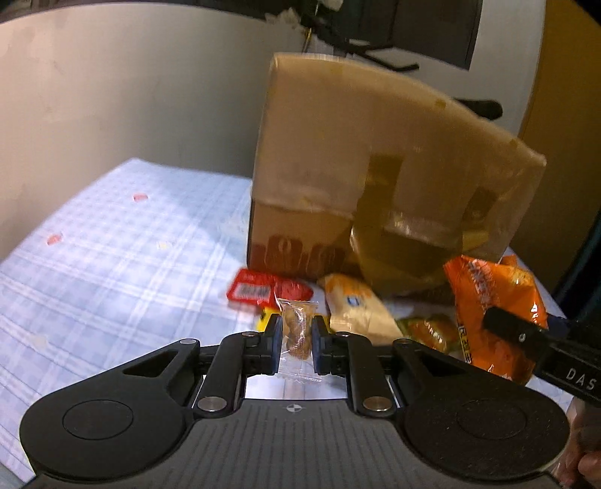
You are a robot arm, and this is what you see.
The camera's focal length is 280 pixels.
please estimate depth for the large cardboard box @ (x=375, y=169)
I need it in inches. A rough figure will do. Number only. 9
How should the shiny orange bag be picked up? Gently, without crushing it
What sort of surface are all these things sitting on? They are on a surface covered with a pale blue and white checked cloth.
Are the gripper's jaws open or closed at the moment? Slightly open
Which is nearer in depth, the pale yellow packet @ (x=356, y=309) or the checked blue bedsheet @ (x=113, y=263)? pale yellow packet
